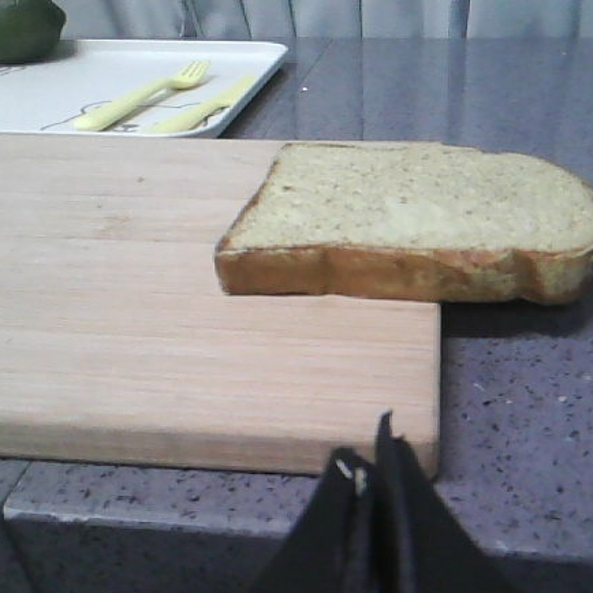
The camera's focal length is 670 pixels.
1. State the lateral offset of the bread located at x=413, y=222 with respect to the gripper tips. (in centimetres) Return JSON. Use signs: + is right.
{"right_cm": 1.7}
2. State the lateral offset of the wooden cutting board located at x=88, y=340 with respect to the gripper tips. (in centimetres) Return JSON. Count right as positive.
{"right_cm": -9.4}
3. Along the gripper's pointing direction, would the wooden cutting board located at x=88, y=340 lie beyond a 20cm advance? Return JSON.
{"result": false}
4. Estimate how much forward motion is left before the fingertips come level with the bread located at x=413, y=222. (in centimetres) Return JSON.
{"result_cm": 15.4}
